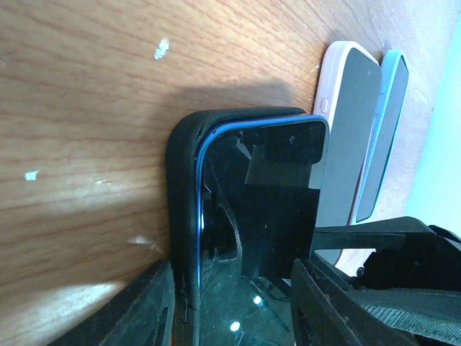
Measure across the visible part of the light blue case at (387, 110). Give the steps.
Actual size: about 15.3 cm
Edge pixels: (367, 217), (399, 50)
Apparent size = sqrt((399 - 367)^2 + (217 - 50)^2) = 170 px
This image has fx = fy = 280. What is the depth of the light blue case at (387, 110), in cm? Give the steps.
Distance from the camera = focal length * actual size / apparent size = 280 * 15.3 / 170 = 25.2 cm
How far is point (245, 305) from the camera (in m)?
0.109
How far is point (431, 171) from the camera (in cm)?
63.3
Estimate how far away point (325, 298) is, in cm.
6.6
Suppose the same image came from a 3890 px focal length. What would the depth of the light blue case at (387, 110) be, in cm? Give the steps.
Distance from the camera = focal length * actual size / apparent size = 3890 * 15.3 / 170 = 350.1 cm
